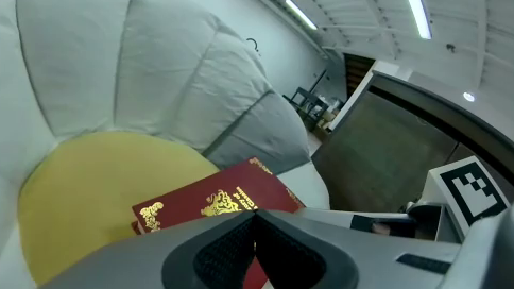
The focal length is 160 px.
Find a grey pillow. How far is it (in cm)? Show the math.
Pixel: (256, 137)
Endpoints: (238, 120), (285, 171)
Size in pixels = √((285 - 238)² + (171 - 120)²) = 69 px
Real size ≈ 19.2 cm
Distance from the camera = focal length × real size / size in pixels = 160 × 19.2 / 69 = 44.5 cm
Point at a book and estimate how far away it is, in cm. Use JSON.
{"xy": [224, 201], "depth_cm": 22.7}
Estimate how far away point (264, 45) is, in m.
4.704
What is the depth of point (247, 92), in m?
0.442
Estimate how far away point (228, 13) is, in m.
4.016
